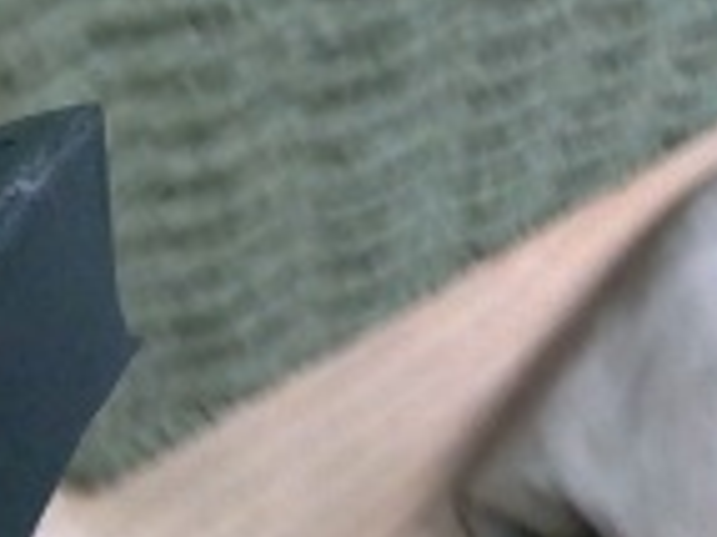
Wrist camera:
Point <353, 424> lies at roughly 7.9 inches from the camera.
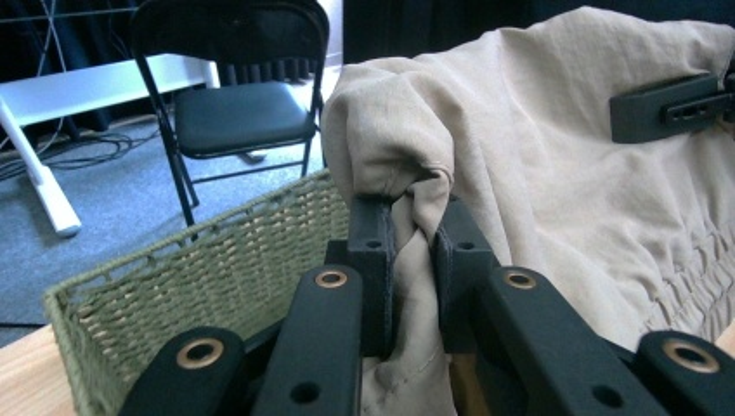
The beige cloth near <536, 148> lies at roughly 6.9 inches from the camera.
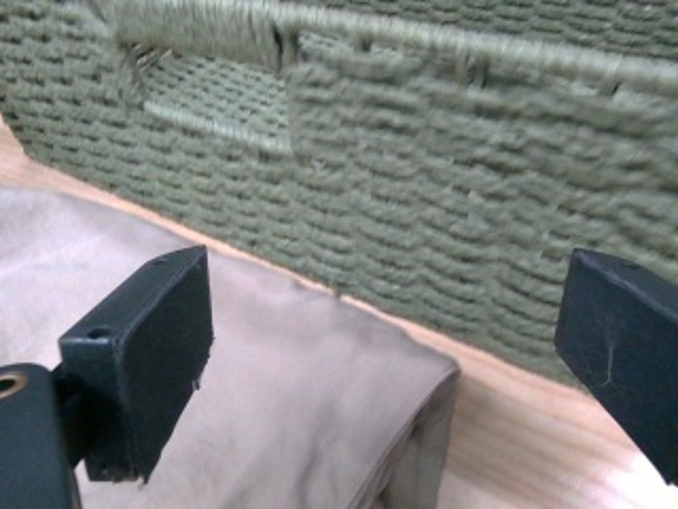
Point <371, 461> lies at roughly 5.1 inches from the camera.
